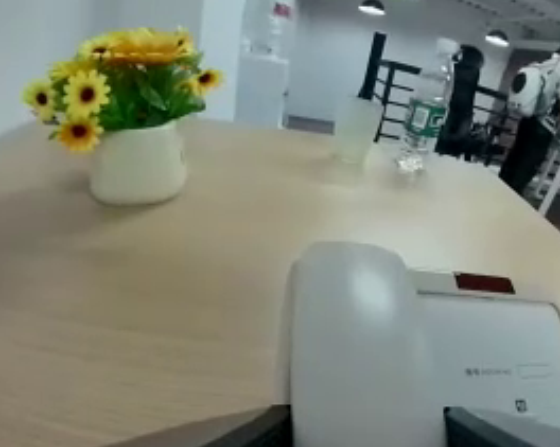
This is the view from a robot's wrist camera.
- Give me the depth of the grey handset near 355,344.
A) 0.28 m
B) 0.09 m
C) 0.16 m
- B) 0.09 m
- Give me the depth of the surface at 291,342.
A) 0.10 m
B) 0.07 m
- A) 0.10 m
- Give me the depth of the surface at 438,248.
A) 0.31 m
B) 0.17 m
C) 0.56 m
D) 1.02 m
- A) 0.31 m
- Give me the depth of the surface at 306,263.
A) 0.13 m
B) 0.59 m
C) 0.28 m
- A) 0.13 m
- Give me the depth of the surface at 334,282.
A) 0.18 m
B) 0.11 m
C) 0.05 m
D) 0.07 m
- B) 0.11 m
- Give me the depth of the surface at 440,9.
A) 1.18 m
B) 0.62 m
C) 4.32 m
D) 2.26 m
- C) 4.32 m
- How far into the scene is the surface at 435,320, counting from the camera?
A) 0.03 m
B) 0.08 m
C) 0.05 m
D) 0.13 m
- D) 0.13 m
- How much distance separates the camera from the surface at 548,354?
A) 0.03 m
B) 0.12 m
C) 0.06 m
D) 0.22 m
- B) 0.12 m
